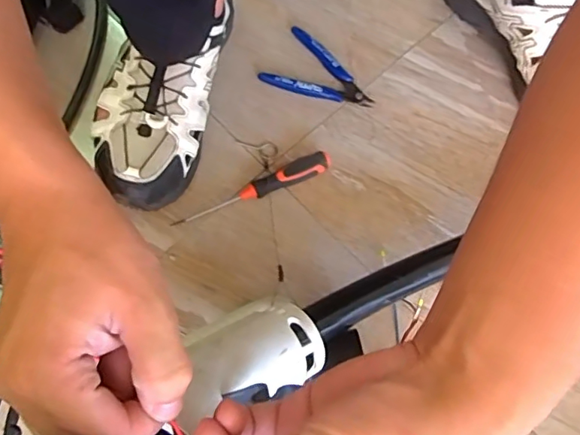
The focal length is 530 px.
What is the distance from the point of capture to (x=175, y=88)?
485 millimetres

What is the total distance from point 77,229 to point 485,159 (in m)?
0.487

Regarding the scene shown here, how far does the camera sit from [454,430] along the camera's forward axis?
0.197m

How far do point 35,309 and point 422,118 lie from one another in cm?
48.0

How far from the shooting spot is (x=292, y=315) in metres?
0.376

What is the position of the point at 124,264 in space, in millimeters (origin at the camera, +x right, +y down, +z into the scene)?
(-69, 19, 215)

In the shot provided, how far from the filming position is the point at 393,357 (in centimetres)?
23.4

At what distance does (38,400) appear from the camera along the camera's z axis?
0.641 ft

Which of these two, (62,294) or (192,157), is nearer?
(62,294)

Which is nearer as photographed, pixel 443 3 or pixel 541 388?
pixel 541 388

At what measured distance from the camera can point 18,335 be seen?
19.6 cm

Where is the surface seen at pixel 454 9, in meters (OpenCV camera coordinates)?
(0.189, -0.240, 0.641)

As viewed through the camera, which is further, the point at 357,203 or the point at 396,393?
the point at 357,203

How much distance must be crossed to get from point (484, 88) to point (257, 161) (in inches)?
10.53

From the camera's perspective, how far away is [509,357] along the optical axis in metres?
0.205

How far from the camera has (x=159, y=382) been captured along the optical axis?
0.208 m

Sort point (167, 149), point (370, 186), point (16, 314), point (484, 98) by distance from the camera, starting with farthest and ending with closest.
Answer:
point (484, 98)
point (370, 186)
point (167, 149)
point (16, 314)

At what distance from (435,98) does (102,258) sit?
47.4 centimetres

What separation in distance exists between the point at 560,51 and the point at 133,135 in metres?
0.363

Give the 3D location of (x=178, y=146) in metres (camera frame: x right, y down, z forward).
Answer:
(-0.105, -0.066, 0.496)

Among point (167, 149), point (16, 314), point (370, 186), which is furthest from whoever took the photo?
point (370, 186)

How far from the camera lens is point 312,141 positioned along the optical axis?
0.568m

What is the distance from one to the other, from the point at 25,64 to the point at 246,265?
29.7 cm
